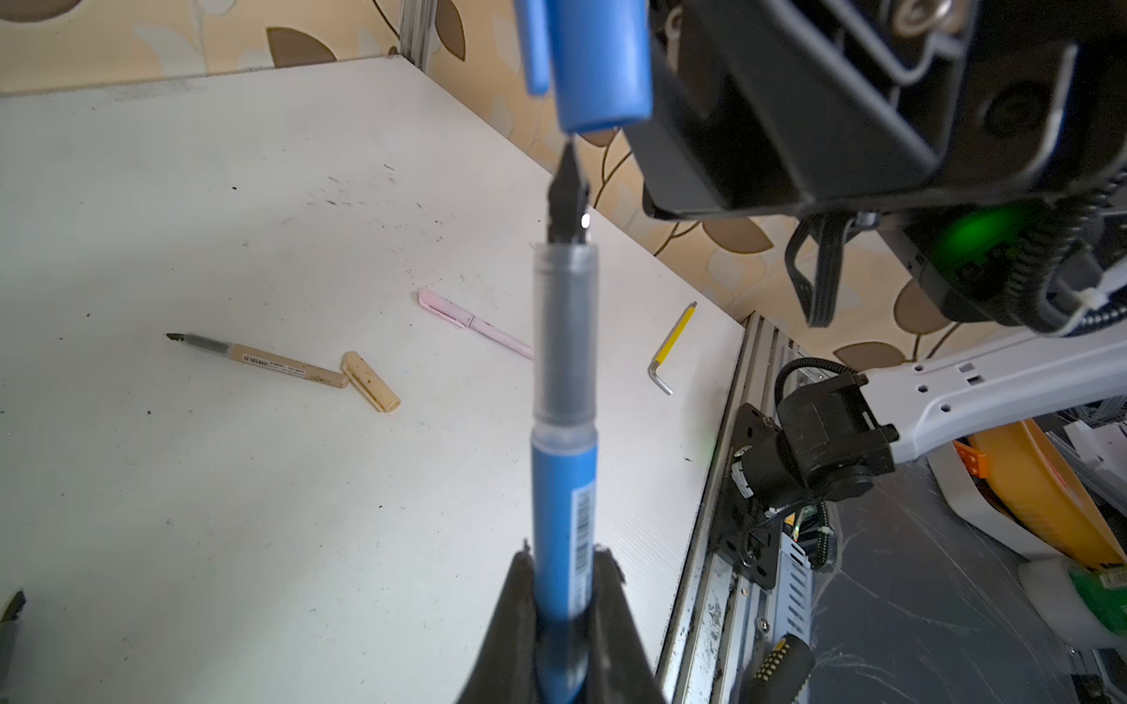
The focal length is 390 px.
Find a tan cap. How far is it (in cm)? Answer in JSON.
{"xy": [370, 382], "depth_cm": 32.0}
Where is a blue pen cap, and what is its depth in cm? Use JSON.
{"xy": [600, 66], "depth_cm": 4.9}
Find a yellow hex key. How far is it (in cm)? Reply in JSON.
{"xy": [668, 347], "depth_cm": 50.5}
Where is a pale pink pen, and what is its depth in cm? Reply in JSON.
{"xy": [476, 323], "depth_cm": 39.9}
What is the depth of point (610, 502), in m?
0.359
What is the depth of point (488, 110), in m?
0.701
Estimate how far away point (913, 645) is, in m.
0.403
